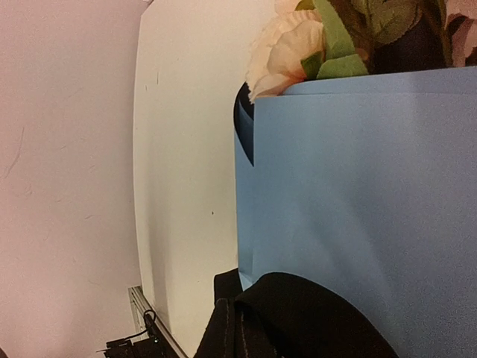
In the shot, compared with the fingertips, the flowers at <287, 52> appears higher.
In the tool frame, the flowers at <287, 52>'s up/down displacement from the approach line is 92 millimeters up.
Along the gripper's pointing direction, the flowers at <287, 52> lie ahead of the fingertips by 61 millimeters.
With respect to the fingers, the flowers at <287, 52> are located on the right.
